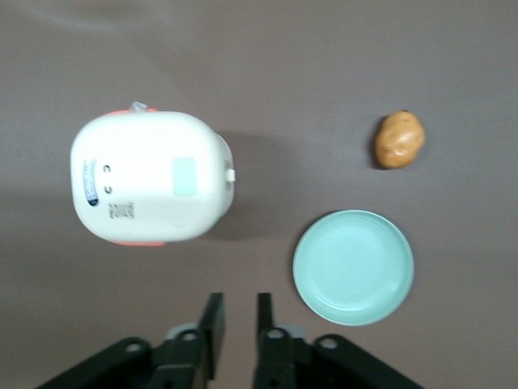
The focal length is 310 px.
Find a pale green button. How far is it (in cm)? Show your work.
Position in the image: (184, 166)
Edge pixels: (184, 157), (185, 195)
Size in pixels = sqrt((185 - 184)^2 + (195 - 157)^2) = 38 px
True size: about 4.5 cm
Distance from the camera = focal length * true size / size in pixels = 310 * 4.5 / 38 = 36.7 cm
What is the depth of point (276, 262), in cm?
55.6
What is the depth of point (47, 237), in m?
0.576
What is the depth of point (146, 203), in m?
0.374
